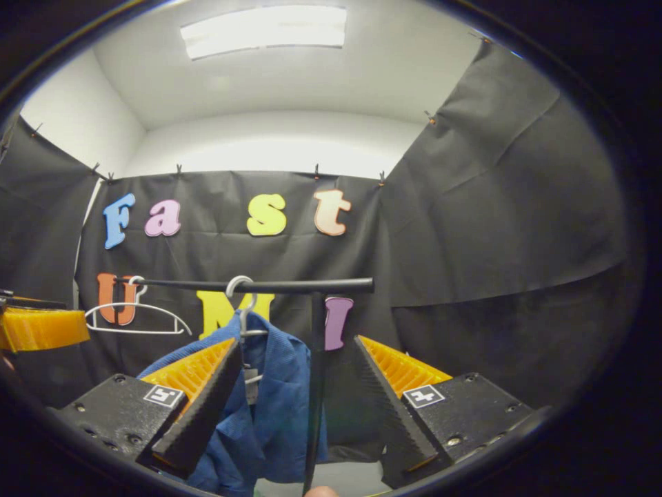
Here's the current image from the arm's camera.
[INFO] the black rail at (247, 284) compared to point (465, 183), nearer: the black rail at (247, 284)
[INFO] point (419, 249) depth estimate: 81.7 cm
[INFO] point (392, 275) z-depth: 100.4 cm
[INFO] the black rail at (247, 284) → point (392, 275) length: 83.3 cm
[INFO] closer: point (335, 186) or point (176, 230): point (176, 230)
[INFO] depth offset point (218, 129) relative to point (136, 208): 94.3 cm
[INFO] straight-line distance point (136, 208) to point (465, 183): 133.7 cm
